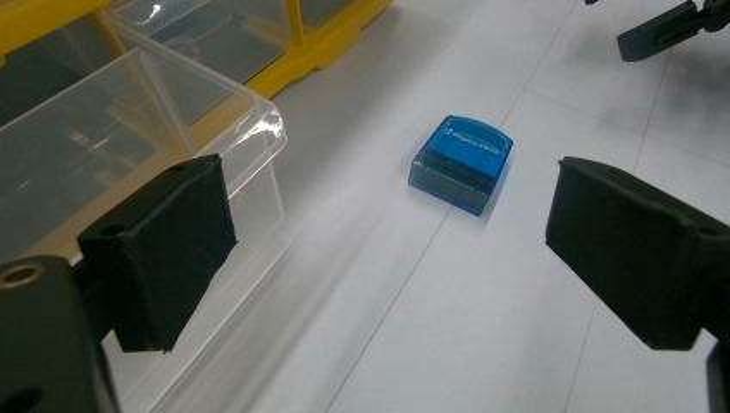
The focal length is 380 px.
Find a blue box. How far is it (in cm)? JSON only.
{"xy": [457, 166], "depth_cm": 22.5}
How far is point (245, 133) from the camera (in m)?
0.128
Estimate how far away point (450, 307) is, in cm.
19.7
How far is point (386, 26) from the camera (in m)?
0.345
